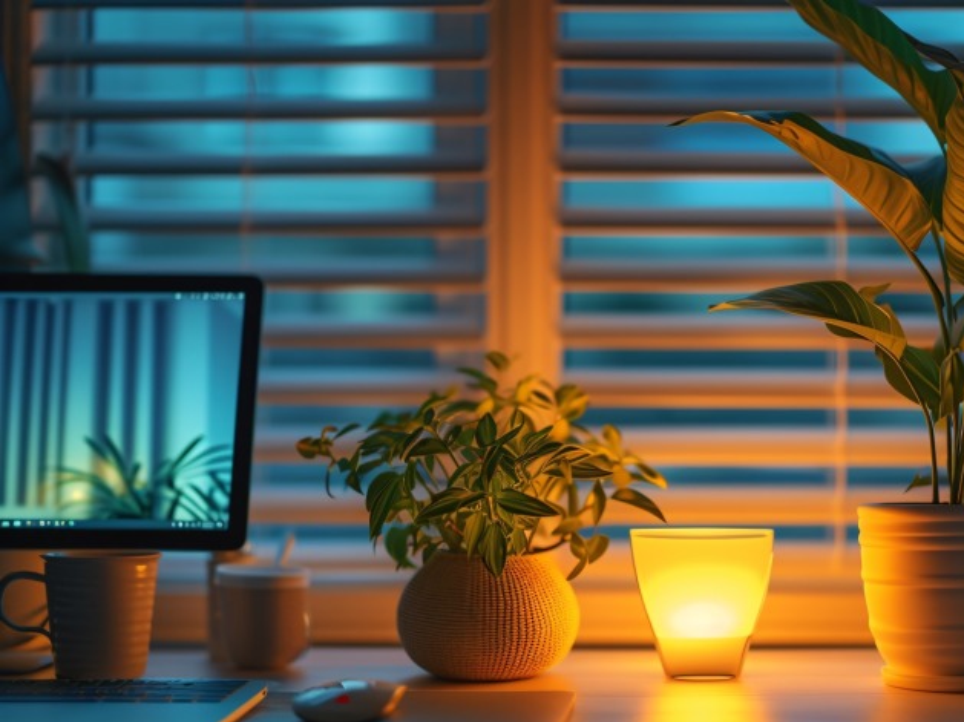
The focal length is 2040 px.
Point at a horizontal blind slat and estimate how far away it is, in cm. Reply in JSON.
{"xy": [753, 54], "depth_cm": 202.7}
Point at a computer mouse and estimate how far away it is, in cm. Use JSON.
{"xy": [348, 702], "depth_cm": 153.6}
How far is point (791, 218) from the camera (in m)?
2.03
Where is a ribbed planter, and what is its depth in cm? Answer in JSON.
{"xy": [955, 592], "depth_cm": 170.9}
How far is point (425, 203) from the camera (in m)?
2.09
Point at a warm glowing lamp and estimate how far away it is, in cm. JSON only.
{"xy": [702, 595], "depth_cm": 177.3}
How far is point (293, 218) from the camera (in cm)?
204.3
